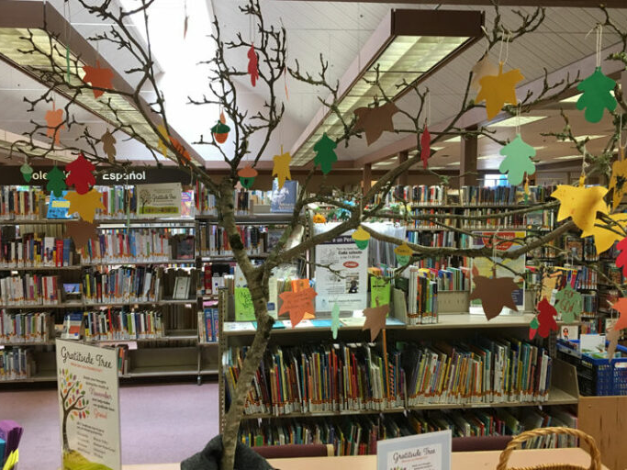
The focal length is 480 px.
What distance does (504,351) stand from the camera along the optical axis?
291 cm

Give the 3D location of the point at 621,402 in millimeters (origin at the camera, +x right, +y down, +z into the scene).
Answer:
(1789, 972, 2803)

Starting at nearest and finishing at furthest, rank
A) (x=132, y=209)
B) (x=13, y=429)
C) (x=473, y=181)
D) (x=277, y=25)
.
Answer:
(x=13, y=429) < (x=132, y=209) < (x=277, y=25) < (x=473, y=181)

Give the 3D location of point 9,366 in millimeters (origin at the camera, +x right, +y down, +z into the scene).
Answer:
(-3321, 1439, 5169)

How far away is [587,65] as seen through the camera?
611cm

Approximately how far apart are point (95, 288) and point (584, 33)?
6.30 m

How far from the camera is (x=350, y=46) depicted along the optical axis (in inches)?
283

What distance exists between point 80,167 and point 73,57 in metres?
3.10

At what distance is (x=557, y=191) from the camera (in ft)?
2.81

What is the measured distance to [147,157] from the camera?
15.3m

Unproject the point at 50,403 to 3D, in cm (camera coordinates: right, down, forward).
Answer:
(-271, 173, 488)

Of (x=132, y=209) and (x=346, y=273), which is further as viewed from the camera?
(x=132, y=209)

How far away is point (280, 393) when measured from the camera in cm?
278

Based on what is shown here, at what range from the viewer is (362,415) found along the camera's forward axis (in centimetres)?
315

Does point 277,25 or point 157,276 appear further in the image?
point 277,25

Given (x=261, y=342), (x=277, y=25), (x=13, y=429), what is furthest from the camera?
(x=277, y=25)

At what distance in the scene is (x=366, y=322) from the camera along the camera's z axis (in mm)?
1225

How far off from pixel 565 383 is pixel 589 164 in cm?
235

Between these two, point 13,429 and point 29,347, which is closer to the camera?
point 13,429

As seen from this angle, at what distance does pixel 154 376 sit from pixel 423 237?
5.46 m

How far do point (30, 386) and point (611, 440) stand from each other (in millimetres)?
5583

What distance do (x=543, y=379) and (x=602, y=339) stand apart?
0.52 m

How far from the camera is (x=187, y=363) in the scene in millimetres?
5652
